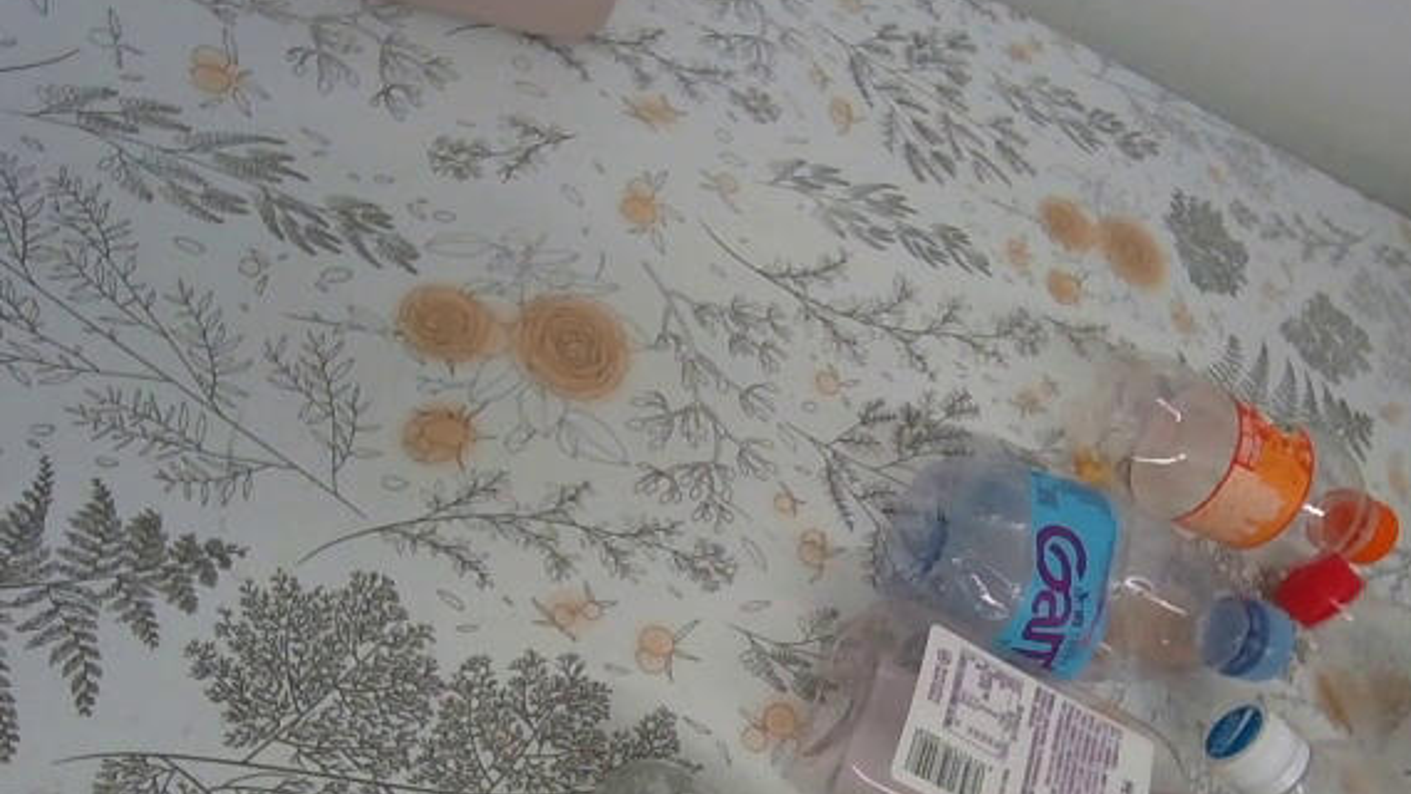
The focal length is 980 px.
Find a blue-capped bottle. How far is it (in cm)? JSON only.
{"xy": [1050, 571], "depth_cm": 32.0}
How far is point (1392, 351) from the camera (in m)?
0.552
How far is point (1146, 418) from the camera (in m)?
0.378
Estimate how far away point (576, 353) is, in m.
0.329
